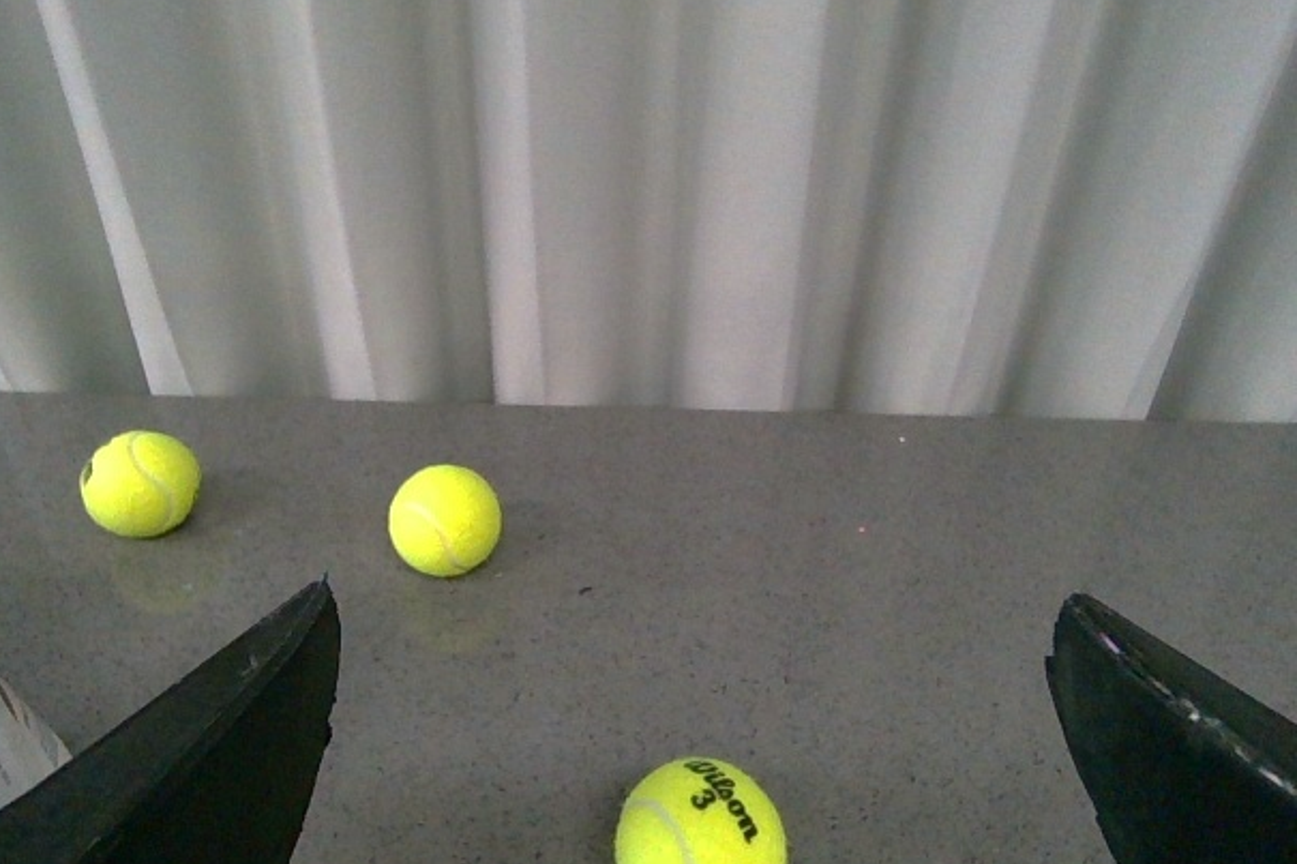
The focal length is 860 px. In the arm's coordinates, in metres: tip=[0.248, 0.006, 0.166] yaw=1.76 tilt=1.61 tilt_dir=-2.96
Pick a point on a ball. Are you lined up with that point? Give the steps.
Ball: pixel (702, 841)
Spot straight below the gripper: below the picture
Error right in the picture ≈ 0.023 m
Error up in the picture ≈ 0.130 m
Picture right, in the arm's axes = (cos(yaw), sin(yaw)) = (cos(1.76), sin(1.76)) = (-0.188, 0.982)
Picture up, in the arm's axes = (-sin(yaw), cos(yaw)) = (-0.982, -0.188)
Move = error right * picture right + error up * picture up = 0.023 * (-0.188, 0.982) + 0.130 * (-0.982, -0.188) = (-0.132, -0.002) m
Target = tip + move = (0.248, 0.006) + (-0.132, -0.002) = (0.116, 0.004) m
Distance to move = sqrt((-0.132)^2 + (-0.002)^2) = 0.132 m
Lined up (within 0.02 m)? 0.132 >= 0.02, so no
